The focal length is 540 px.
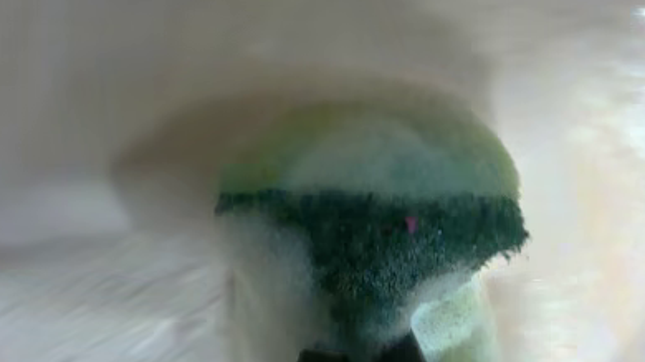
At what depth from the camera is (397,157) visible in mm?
90

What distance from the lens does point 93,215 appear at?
0.094 m

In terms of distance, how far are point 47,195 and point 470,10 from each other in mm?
78

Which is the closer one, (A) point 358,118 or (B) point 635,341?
(A) point 358,118

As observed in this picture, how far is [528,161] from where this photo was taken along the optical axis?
0.104 meters

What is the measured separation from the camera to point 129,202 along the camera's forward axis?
9.3 centimetres

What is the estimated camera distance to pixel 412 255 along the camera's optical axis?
0.287 ft

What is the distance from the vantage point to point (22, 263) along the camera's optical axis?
0.311ft

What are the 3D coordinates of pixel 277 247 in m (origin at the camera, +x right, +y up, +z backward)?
(-0.007, -0.011, -0.092)

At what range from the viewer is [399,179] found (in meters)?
0.089

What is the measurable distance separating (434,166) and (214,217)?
38 mm

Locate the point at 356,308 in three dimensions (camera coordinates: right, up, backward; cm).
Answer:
(0.6, -2.0, -8.6)

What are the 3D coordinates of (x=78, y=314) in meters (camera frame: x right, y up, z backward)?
(-0.043, -0.023, -0.100)

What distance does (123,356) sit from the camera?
4.09 inches

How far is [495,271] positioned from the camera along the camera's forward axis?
4.31 inches

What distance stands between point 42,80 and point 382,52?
5.4 centimetres

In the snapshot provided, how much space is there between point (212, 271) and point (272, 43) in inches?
1.63

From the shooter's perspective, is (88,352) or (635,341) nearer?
(88,352)
